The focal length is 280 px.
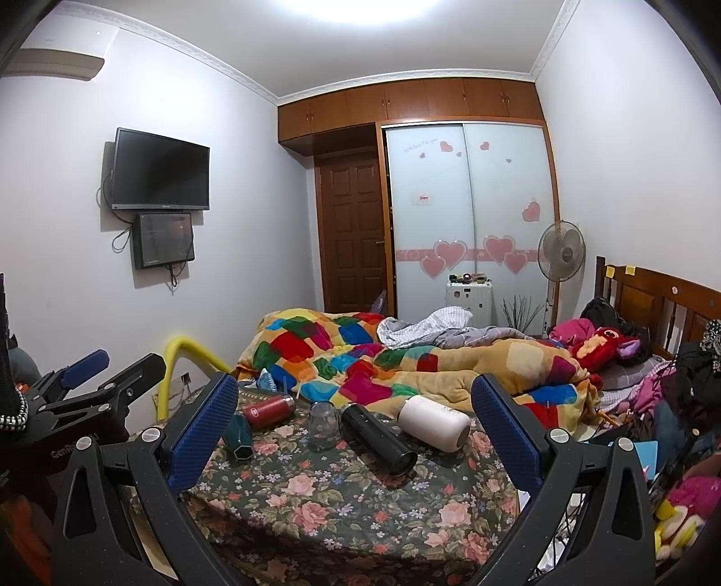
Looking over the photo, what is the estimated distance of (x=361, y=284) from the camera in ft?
10.324

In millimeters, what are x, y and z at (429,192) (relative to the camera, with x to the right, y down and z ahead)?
(649, -891, 2160)

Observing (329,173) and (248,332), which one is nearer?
(248,332)

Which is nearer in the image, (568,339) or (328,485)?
(328,485)

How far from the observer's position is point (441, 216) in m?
2.173

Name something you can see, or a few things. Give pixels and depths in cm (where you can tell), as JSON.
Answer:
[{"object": "colourful quilt", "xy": [406, 361], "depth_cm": 101.0}, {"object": "floral cloth", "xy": [343, 505], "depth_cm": 36.9}, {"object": "wooden headboard", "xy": [658, 298]}, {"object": "red flask", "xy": [268, 410], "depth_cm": 58.9}, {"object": "black flask", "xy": [377, 437], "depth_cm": 46.3}, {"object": "yellow padded rail", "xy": [164, 383]}]

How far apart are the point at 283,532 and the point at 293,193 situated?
291.5 centimetres

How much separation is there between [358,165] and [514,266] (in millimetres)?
1961

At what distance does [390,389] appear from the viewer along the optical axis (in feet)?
2.875

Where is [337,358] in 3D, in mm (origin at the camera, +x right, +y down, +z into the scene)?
(-60, 248, 1138)

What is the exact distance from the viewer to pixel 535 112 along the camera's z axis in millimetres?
1649

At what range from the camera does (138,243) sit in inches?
42.64

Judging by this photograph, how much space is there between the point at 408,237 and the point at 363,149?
1.296m

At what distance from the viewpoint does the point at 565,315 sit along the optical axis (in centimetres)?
179.3

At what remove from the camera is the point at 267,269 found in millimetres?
2358

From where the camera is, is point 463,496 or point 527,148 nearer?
point 463,496

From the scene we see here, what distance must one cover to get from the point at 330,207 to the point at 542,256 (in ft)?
7.514

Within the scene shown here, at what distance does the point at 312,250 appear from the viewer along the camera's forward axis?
127.32 inches
